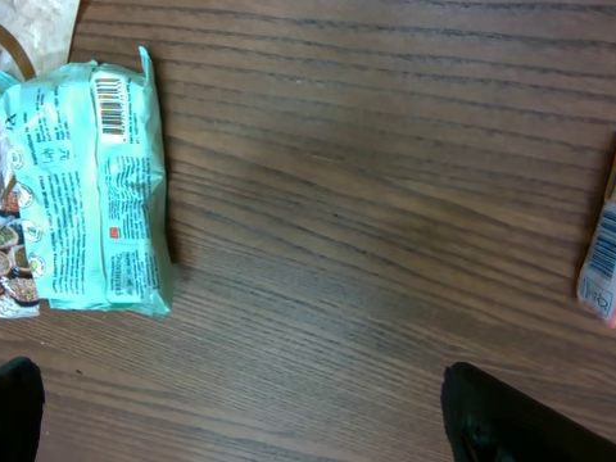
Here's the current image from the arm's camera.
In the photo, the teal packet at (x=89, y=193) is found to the left of the gripper.
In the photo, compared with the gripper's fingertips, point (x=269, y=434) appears lower.
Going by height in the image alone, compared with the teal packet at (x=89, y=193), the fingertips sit lower.
